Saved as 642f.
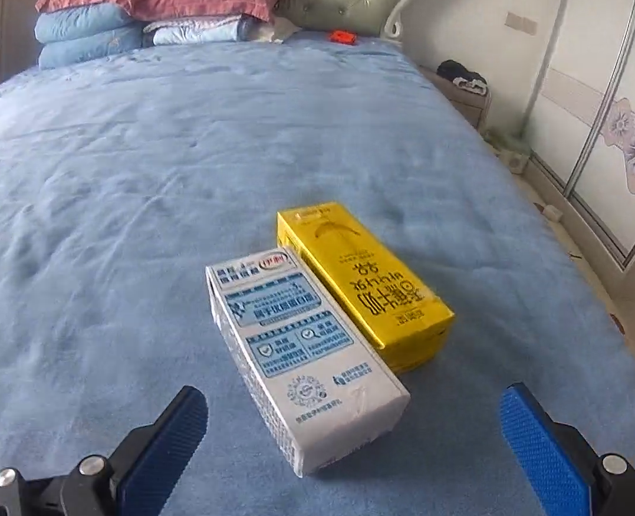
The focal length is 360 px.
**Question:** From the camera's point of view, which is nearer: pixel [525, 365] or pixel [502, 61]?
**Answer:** Pixel [525, 365]

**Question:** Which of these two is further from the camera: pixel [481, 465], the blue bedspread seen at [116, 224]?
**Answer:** The blue bedspread seen at [116, 224]

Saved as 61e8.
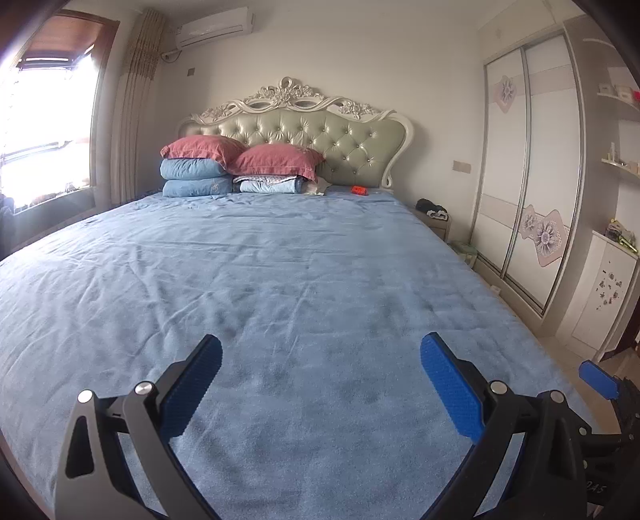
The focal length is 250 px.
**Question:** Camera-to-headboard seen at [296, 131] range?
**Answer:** Approx. 178.5 cm

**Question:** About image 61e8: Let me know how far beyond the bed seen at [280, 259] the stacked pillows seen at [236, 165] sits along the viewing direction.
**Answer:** Approx. 95.6 cm

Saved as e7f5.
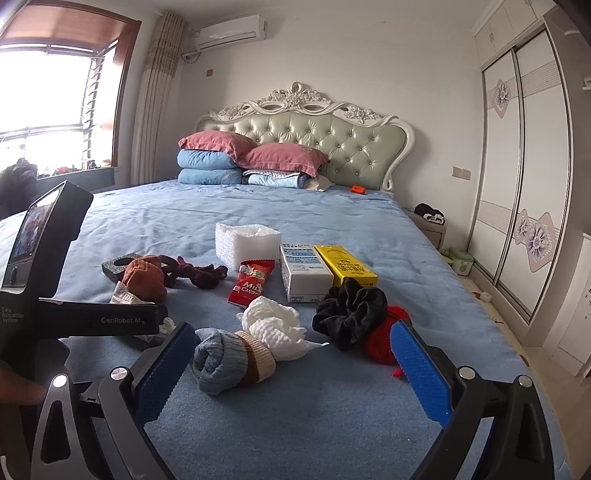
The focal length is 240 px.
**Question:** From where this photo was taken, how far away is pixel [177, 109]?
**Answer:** Approx. 232.0 cm

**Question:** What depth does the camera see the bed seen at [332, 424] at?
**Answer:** Approx. 12.3 cm

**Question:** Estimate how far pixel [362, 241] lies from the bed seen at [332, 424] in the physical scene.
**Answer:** Approx. 48.3 cm

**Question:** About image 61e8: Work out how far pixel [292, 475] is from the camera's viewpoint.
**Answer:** Approx. 14.3 cm

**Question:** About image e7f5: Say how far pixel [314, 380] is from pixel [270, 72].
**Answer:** Approx. 259.6 cm

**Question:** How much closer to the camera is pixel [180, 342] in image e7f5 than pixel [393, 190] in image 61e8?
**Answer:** 192.1 cm

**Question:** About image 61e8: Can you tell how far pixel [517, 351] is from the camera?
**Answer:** Approx. 28.2 cm

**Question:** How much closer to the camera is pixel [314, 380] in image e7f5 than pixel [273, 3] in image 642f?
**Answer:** 106.8 cm

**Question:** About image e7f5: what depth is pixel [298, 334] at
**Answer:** Approx. 17.8 cm

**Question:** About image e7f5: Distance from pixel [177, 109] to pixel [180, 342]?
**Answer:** Approx. 305.5 cm

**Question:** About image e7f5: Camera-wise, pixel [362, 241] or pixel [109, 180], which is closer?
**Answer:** Pixel [362, 241]

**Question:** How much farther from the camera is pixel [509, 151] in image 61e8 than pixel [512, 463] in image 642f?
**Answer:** 120.9 cm

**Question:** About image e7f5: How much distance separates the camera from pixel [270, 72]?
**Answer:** Approx. 201.0 cm

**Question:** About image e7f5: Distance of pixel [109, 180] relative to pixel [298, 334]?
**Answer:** Approx. 239.3 cm

